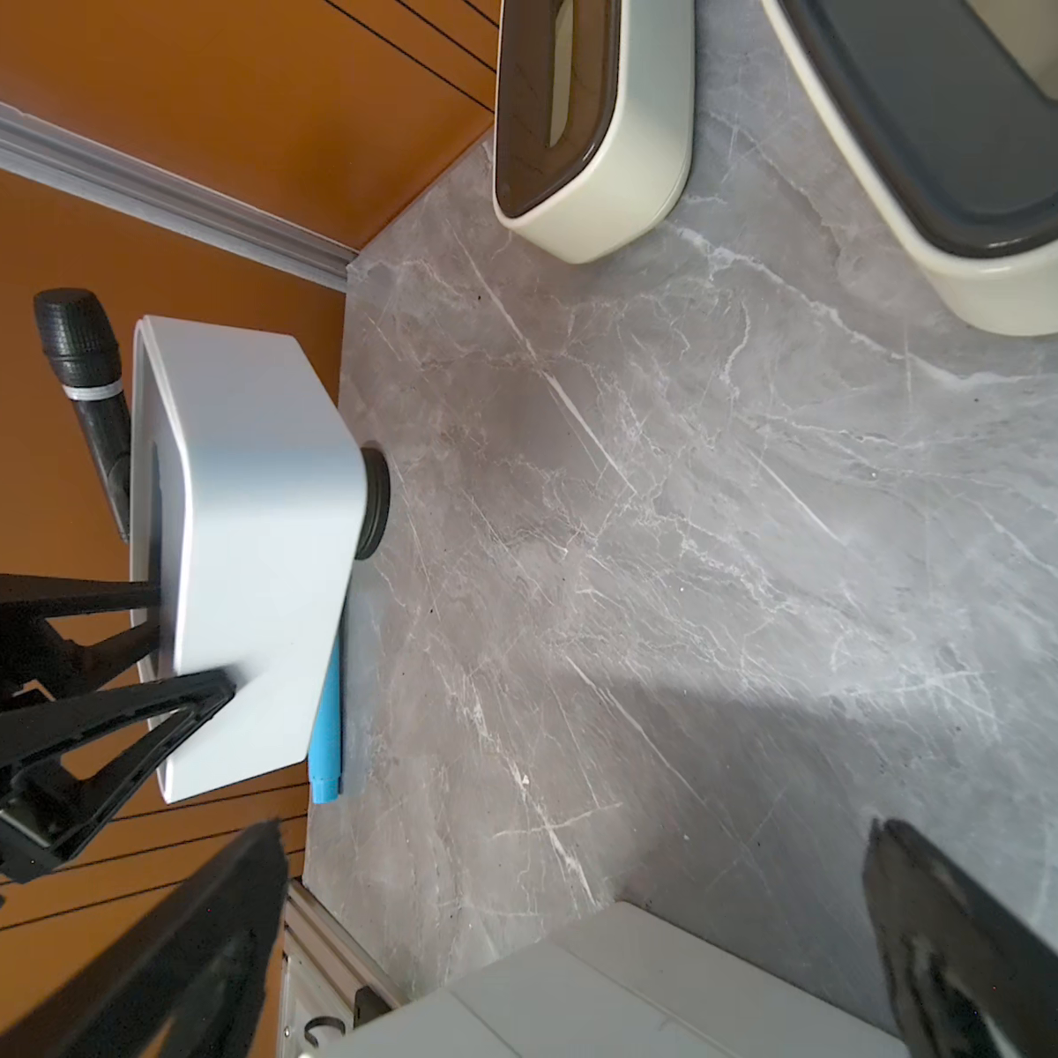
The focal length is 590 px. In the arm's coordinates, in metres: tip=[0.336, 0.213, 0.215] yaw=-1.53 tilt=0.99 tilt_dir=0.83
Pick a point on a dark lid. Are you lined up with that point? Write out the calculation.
Dark lid: pixel (1002, 163)
Where the gripper would land if lowered vertically: (963, 724)
Offset right in the image ≈ 0.044 m
Offset up in the image ≈ 0.163 m
Image right, in the arm's axes = (cos(yaw), sin(yaw)) = (cos(-1.53), sin(-1.53)) = (0.041, -0.999)
Image up, in the arm's axes = (-sin(yaw), cos(yaw)) = (0.999, 0.041)
Move = offset right · image right + offset up · image up = 0.044 · (0.041, -0.999) + 0.163 · (0.999, 0.041) = (0.165, -0.037) m
Target = tip + move = (0.336, 0.213) + (0.165, -0.037) = (0.501, 0.176) m
Length of the move = √(0.165² + (-0.037)²) = 0.169 m
Lined up (within 0.02 m)? 0.169 ≥ 0.02, so no
